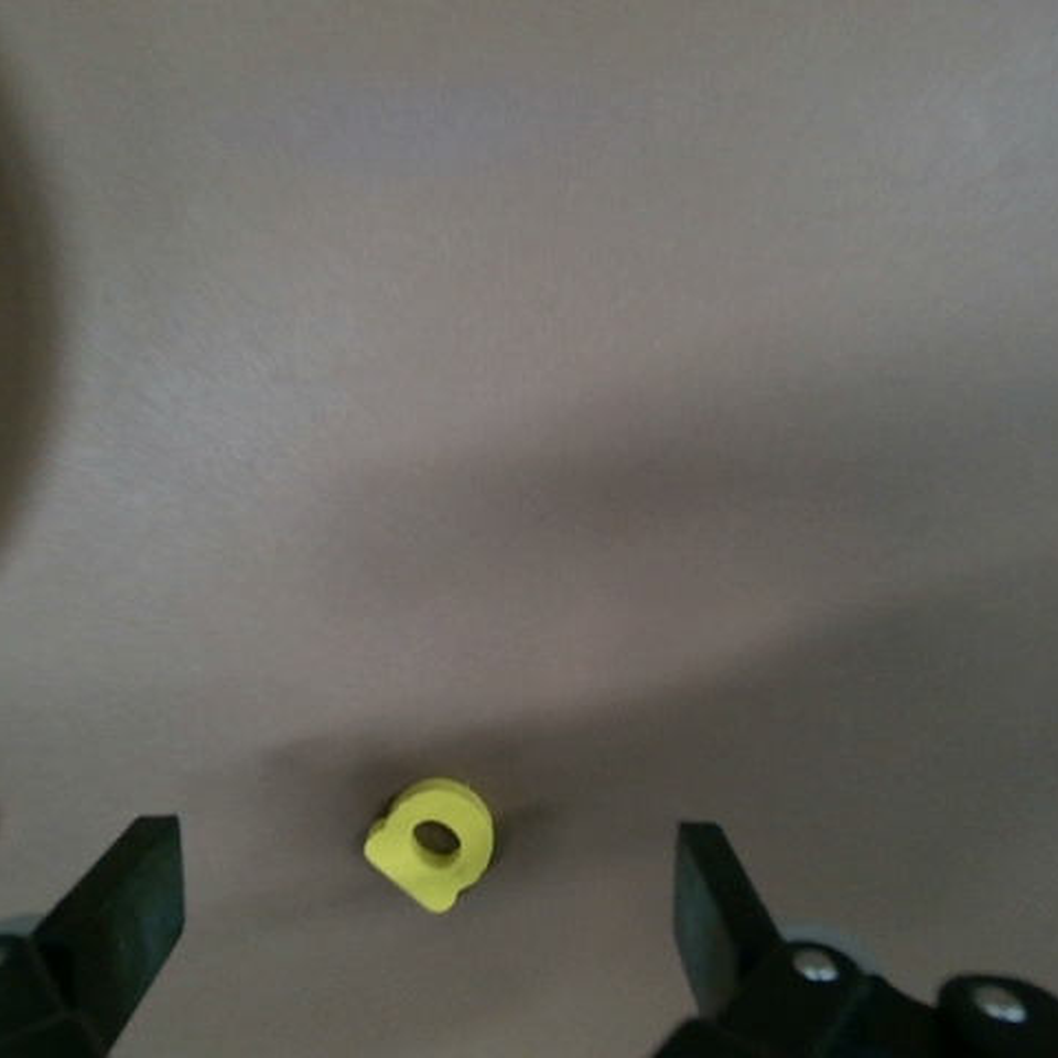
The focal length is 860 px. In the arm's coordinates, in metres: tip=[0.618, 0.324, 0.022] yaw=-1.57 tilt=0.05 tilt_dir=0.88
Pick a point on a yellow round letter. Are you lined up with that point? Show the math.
Yellow round letter: pixel (433, 843)
Going straight down, the gripper lands at: (446, 796)
Offset right in the picture ≈ -0.004 m
Offset up in the picture ≈ -0.013 m
Picture right, in the arm's axes = (cos(yaw), sin(yaw)) = (cos(-1.57), sin(-1.57)) = (0.001, -1.000)
Picture up, in the arm's axes = (-sin(yaw), cos(yaw)) = (1.000, 0.001)
Move = offset right × picture right + offset up × picture up = -0.004 × (0.001, -1.000) + (-0.013) × (1.000, 0.001) = (-0.013, 0.004) m
Goal = tip + move = (0.618, 0.324) + (-0.013, 0.004) = (0.605, 0.328) m
Distance to move = √((-0.013)² + 0.004²) = 0.014 m
Lined up (within 0.02 m)? 0.014 < 0.02, so yes
